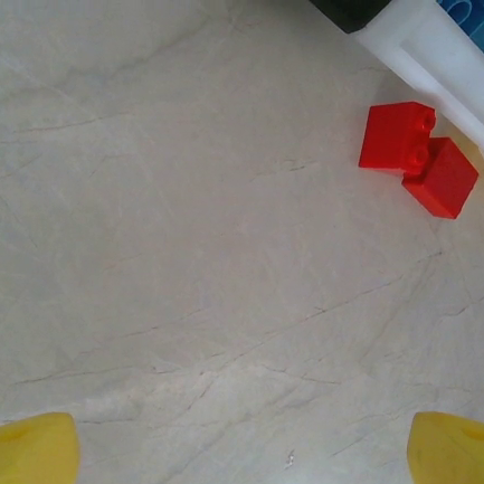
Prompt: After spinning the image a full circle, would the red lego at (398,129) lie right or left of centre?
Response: right

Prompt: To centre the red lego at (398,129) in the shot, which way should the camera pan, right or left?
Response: right

